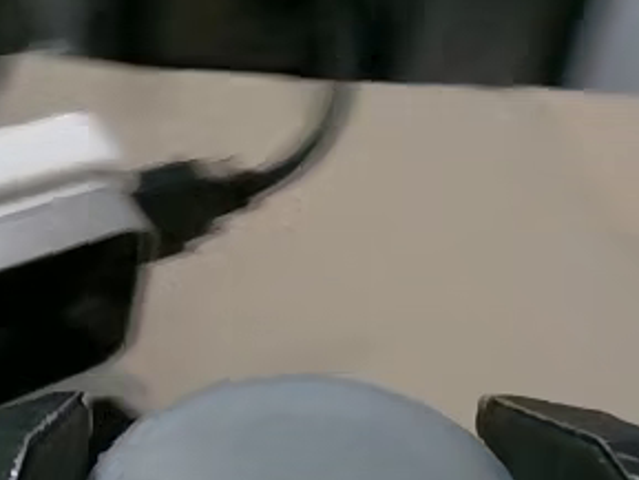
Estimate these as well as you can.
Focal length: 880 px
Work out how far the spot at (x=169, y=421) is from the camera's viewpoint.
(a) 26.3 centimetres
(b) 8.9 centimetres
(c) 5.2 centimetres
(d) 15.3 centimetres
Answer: b
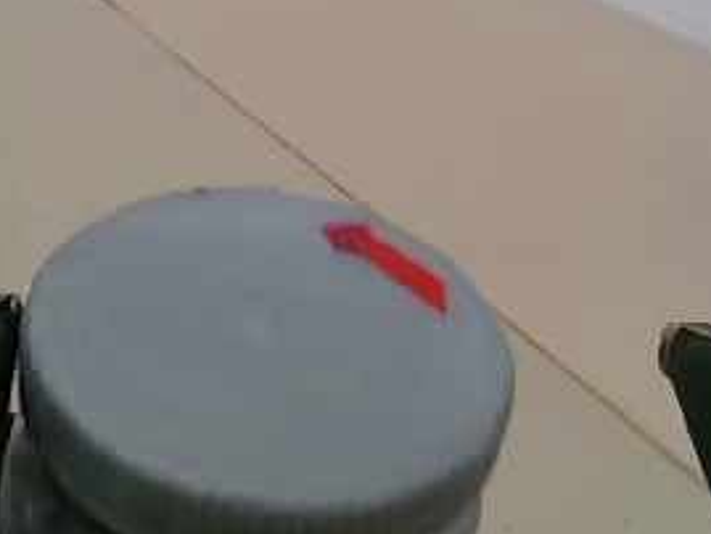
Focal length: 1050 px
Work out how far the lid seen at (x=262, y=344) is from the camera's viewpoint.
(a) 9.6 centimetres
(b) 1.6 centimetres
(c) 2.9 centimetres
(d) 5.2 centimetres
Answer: a
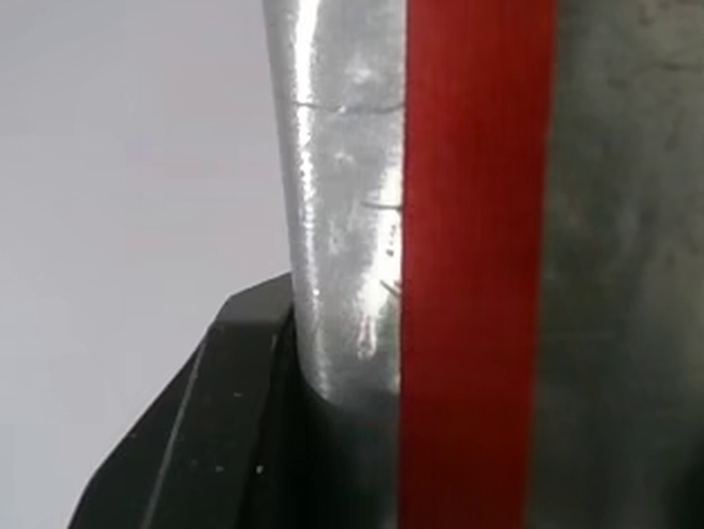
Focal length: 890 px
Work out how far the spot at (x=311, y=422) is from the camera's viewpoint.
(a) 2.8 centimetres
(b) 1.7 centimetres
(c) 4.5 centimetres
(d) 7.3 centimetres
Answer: d
